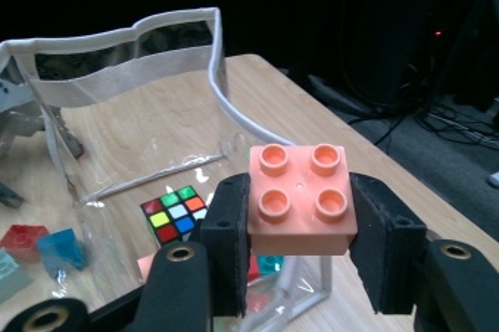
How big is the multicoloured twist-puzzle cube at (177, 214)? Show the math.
Actual size ≈ 5.5 cm
Edges: (148, 226), (203, 204)
Size in the image = √((203 - 148)² + (226 - 204)²) = 59 px
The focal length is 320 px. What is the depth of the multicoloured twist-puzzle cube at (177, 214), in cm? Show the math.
Depth = focal length × actual size / size in the image = 320 × 5.5 / 59 = 29.8 cm
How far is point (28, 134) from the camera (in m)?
0.39
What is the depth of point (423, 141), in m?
1.67
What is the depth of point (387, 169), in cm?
48.4
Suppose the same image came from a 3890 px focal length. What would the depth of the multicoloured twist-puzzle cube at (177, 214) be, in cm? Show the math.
Depth = focal length × actual size / size in the image = 3890 × 5.5 / 59 = 362.6 cm
